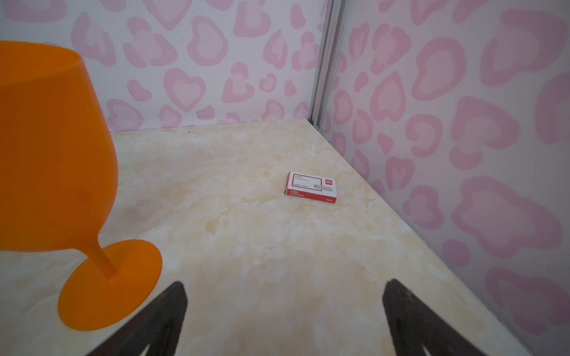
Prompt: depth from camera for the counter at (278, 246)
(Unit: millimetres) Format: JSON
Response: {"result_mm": 221}

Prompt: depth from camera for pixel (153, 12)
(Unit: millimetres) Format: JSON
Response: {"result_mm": 313}

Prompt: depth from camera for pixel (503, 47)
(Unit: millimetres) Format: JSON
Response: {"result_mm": 208}

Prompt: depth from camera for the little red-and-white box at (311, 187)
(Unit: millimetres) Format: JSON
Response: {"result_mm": 280}

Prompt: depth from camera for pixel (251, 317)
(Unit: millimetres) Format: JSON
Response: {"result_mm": 169}

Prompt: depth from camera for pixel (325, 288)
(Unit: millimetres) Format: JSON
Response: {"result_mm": 193}

